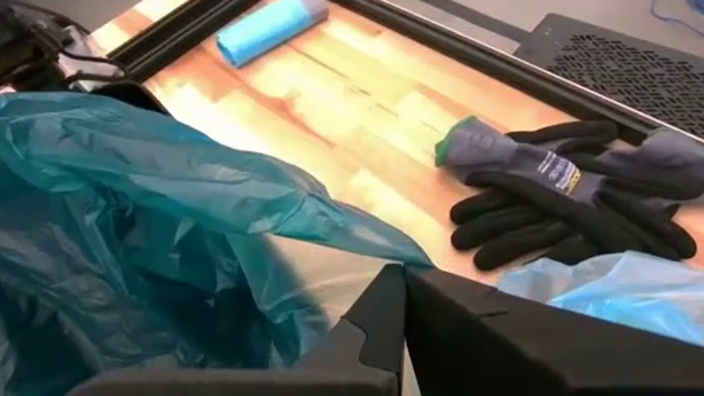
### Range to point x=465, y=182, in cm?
42 centimeters

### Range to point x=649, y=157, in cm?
36 centimeters

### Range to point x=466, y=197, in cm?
41 centimeters

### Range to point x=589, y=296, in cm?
21 centimeters

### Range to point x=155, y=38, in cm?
64 centimeters

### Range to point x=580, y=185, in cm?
37 centimeters

